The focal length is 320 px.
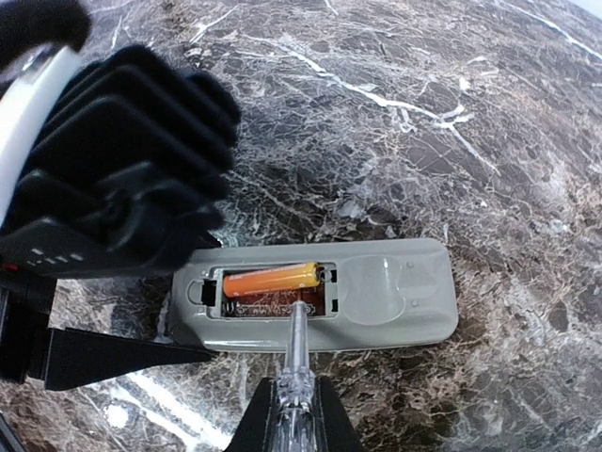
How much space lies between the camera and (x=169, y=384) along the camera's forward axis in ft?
0.457

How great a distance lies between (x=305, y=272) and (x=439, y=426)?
9.7 centimetres

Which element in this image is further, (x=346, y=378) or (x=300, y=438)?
(x=346, y=378)

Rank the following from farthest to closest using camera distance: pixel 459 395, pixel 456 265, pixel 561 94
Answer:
pixel 561 94, pixel 456 265, pixel 459 395

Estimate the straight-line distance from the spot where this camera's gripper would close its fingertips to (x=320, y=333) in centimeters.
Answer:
3.7

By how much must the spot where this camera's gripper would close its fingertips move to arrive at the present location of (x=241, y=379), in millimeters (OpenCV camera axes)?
(-24, 19, 45)

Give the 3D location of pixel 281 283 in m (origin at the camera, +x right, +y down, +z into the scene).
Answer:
(-0.004, 0.023, 0.127)

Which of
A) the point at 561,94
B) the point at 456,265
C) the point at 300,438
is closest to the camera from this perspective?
the point at 300,438

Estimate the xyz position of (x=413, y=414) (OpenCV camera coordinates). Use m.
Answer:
(0.055, 0.086, 0.123)

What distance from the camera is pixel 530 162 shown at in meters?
0.168

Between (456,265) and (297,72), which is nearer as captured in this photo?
(456,265)

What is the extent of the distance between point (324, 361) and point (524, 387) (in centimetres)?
10.5

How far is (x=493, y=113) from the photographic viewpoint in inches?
7.34

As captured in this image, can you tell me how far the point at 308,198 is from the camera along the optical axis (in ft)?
0.567

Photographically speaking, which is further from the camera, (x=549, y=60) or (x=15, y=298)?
(x=549, y=60)

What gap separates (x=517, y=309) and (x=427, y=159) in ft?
0.324

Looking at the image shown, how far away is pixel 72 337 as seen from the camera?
0.262 feet

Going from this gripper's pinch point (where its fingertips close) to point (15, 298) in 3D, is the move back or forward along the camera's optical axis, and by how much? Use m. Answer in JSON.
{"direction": "back", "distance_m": 0.026}

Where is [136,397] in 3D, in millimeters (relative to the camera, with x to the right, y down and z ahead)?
(-80, 88, 137)

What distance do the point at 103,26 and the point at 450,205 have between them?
42.8cm

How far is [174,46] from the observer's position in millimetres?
252

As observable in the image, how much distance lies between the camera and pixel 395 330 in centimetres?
12.5

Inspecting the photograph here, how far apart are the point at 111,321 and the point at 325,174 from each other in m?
0.146

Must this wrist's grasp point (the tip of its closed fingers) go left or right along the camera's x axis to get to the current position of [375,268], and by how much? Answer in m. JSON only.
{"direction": "right", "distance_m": 0.035}

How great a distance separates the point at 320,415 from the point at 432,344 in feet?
0.293

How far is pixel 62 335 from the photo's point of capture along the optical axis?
0.252ft

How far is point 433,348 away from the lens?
0.135 m
